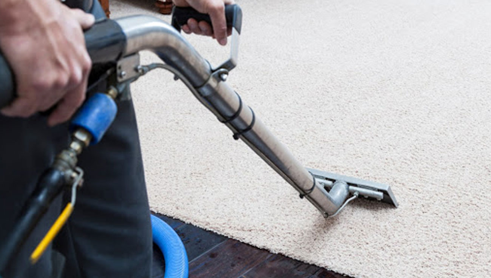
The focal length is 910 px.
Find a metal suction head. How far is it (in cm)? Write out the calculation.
Location: (357, 186)
Edges: (307, 169), (398, 203)
Span in the image = sqrt((398 - 307)^2 + (203 - 169)^2) = 97 px
True span ≈ 25.6 cm
Distance from the camera = focal length * true span / span in the image = 910 * 25.6 / 97 = 240.2 cm
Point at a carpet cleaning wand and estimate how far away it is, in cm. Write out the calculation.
Location: (263, 138)
Edges: (142, 19), (343, 207)
Span in the image = sqrt((343 - 142)^2 + (207 - 19)^2) = 275 px
True span ≈ 57.0 cm
Distance from the camera = focal length * true span / span in the image = 910 * 57.0 / 275 = 188.6 cm
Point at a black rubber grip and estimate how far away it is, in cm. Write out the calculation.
Location: (199, 16)
Edges: (172, 16), (241, 16)
Span in the image = 241 - 172 = 69 px
True span ≈ 13.0 cm
Distance from the camera = focal length * true span / span in the image = 910 * 13.0 / 69 = 171.4 cm
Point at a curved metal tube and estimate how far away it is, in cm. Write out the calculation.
Location: (226, 106)
Edges: (124, 17), (335, 210)
Span in the image = sqrt((335 - 124)^2 + (210 - 17)^2) = 286 px
True span ≈ 52.2 cm
Distance from the camera = focal length * true span / span in the image = 910 * 52.2 / 286 = 166.1 cm
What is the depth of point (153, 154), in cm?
269.7
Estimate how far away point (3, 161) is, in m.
1.410
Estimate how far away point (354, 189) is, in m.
2.384
